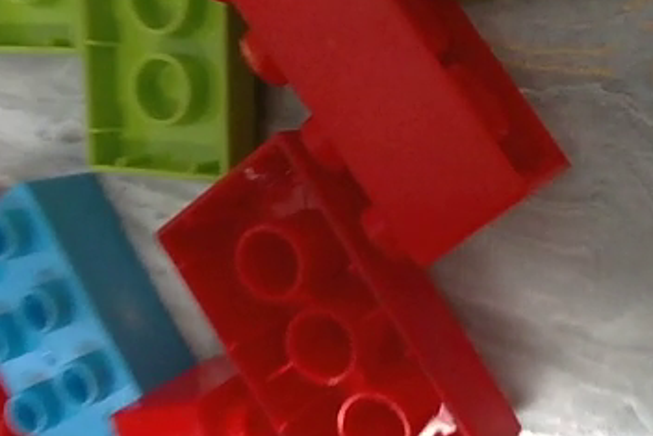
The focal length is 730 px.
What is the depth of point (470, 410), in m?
0.115
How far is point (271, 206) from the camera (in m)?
0.124
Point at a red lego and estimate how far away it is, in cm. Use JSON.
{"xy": [407, 91], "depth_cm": 9.5}
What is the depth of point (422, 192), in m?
0.098
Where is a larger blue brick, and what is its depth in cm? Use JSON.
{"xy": [43, 271], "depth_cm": 14.1}
